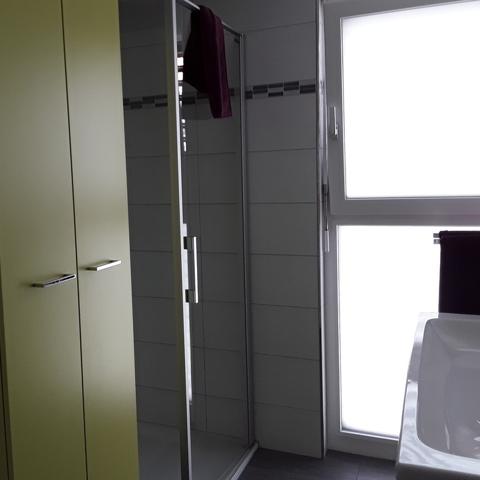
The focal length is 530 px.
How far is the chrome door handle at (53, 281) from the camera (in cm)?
146.0
